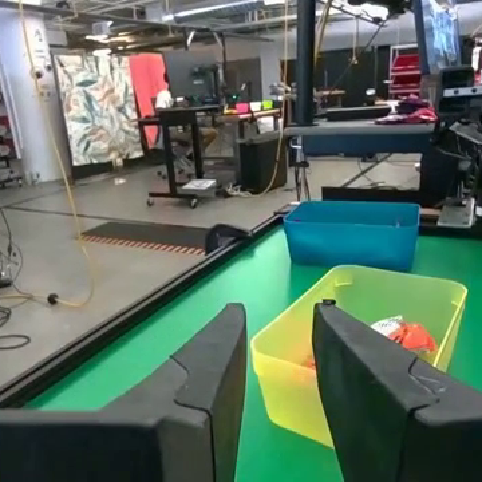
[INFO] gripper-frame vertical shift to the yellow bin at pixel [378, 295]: 14.0 cm down
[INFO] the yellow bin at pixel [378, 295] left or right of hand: right
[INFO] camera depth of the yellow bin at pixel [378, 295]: 43.5 cm
